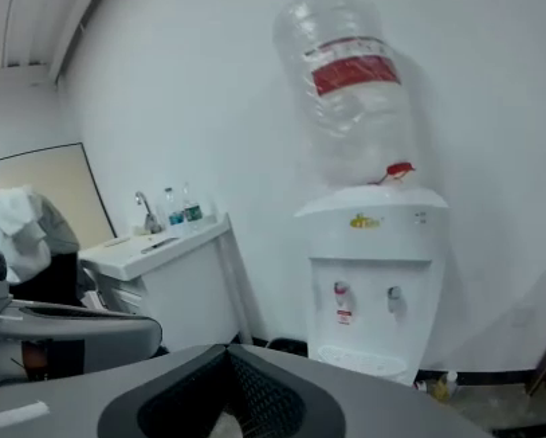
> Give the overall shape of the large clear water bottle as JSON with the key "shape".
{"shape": "cylindrical"}
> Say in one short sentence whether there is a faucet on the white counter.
Yes, there is a metal faucet on the white counter.
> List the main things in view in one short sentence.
There is a water dispenser with a large clear bottle, a white counter with a faucet and small bottles, and part of a person.
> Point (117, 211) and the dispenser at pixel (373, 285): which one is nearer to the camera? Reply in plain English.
Weighing point (117, 211) against the dispenser at pixel (373, 285) for camera distance, the nearer is the dispenser at pixel (373, 285).
